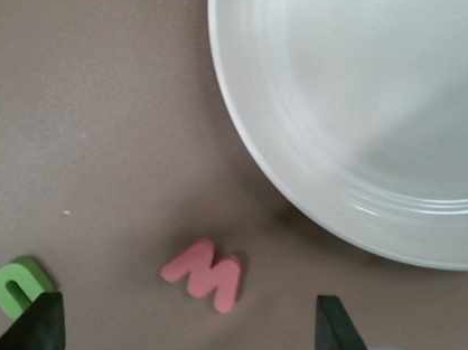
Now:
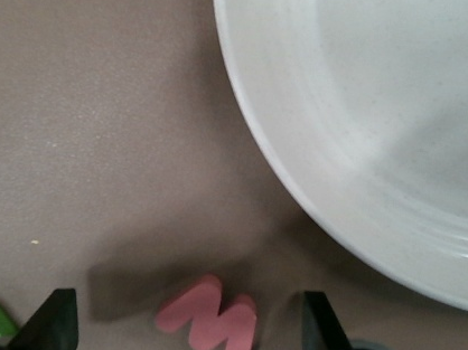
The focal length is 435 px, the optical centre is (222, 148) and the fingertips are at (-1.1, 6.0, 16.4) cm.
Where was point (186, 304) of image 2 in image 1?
[185, 260]
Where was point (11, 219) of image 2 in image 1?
[48, 194]
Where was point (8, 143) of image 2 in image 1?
[46, 134]
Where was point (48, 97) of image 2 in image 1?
[78, 98]
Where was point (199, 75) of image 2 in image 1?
[197, 82]
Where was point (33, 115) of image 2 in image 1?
[66, 112]
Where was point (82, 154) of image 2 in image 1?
[105, 143]
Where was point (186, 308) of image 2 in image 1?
[185, 263]
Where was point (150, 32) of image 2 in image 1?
[159, 49]
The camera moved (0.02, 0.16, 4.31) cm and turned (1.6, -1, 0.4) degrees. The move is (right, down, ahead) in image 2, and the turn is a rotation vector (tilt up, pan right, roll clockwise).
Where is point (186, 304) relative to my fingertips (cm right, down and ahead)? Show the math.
Match in image 1: (185, 260)
Lens distortion: small
With the camera's turn undone = (185, 260) rotated by (-1.6, 1, -0.4) degrees = (193, 273)
Disparity in y = 273 - 304 = -31 px
Pixels from centre = 273 - 148 = 125 px
Depth = (focal length * move down - pixels from centre * move ahead) / disparity = (435 * 0.16 - 125 * 4.31) / (-31) = (69.6 - 538.75) / (-31) = -469.15 / (-31) = 15.1 cm
Right of the camera = (x - centre x) * depth / focal length = (186 - 222) * 15.1 / 435 = -1.2 cm
Down from the camera = (y - centre y) * depth / focal length = (304 - 148) * 15.1 / 435 = 5.4 cm
Offset = (right, down, depth) - fingertips = (-1.2, 5.4, 15.1) - (-1.1, 6.0, 16.4) = (-0.1, -0.6, -1.3) cm
Between the fingers? yes
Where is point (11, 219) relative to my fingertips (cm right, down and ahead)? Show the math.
Match in image 1: (48, 194)
Lens distortion: small
With the camera's turn undone = (48, 194) rotated by (-1.6, 1, -0.4) degrees = (57, 207)
Disparity in x = 57 - 11 = 46 px
Pixels from centre = 57 - 222 = -165 px
Depth = (focal length * move right - pixels from centre * move ahead) / disparity = (435 * 0.02 - (-165) * 4.31) / 46 = (8.7 - (-711.15)) / 46 = 719.85 / 46 = 15.6 cm
Right of the camera = (x - centre x) * depth / focal length = (11 - 222) * 15.6 / 435 = -7.6 cm
Down from the camera = (y - centre y) * depth / focal length = (219 - 148) * 15.6 / 435 = 2.5 cm
Offset = (right, down, depth) - fingertips = (-7.6, 2.5, 15.6) - (-1.1, 6.0, 16.4) = (-6.5, -3.5, -0.8) cm
Between the fingers? no
